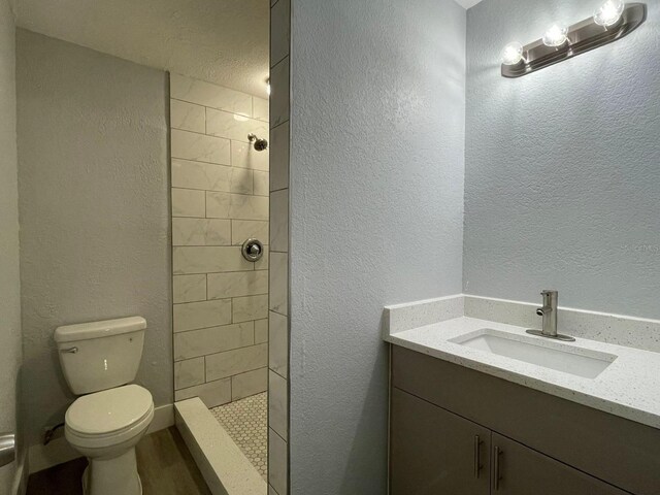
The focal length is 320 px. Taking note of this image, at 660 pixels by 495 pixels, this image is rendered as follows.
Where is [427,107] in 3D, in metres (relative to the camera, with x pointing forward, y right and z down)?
(1.48, 0.45, -0.65)

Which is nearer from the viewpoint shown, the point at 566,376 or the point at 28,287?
the point at 566,376

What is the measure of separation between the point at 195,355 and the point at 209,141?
4.85ft

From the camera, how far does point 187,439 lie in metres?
1.92

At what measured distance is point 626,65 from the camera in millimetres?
1192

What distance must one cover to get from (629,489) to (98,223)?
2.41 m

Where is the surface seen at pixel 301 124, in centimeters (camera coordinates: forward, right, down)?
(108, -10, -42)

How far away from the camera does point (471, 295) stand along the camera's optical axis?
167cm

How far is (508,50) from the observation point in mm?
1443

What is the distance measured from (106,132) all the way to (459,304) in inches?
86.5

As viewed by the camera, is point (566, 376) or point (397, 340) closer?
point (566, 376)

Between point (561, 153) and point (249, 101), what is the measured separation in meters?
2.00

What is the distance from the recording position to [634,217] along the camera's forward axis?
118 cm

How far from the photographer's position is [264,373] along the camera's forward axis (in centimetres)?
250

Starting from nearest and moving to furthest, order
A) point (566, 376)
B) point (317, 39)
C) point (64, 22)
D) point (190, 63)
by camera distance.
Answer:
point (566, 376) < point (317, 39) < point (64, 22) < point (190, 63)

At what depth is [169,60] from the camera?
6.34ft

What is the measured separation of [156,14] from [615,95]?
204 centimetres

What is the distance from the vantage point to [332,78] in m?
1.15

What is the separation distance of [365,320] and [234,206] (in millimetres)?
1465

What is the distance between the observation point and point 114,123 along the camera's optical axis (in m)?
1.87

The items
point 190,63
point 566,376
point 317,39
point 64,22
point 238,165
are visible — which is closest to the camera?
point 566,376

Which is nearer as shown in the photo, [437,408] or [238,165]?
[437,408]

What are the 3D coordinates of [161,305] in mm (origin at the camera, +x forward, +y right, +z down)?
(2059, -1087, 376)
